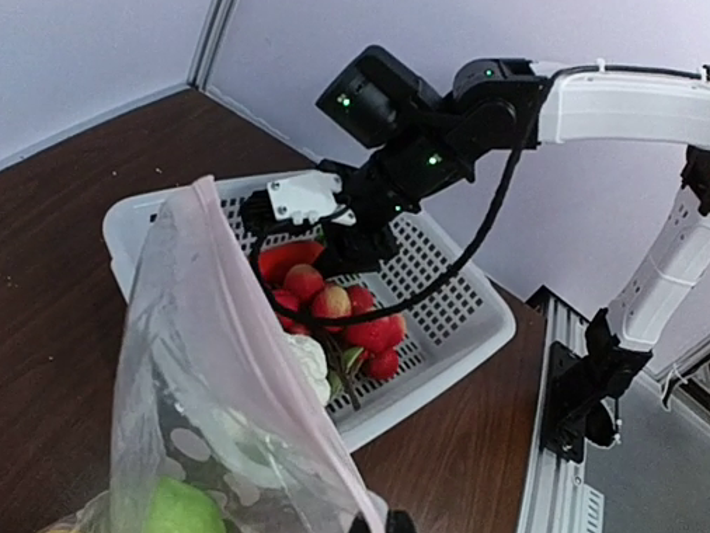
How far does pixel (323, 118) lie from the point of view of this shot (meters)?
0.749 m
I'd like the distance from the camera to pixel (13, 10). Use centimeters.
36.1 cm
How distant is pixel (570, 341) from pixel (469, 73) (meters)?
0.510 m
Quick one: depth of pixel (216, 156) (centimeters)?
62.9 cm
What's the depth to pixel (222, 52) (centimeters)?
74.4 cm
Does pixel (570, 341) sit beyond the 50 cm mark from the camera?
yep
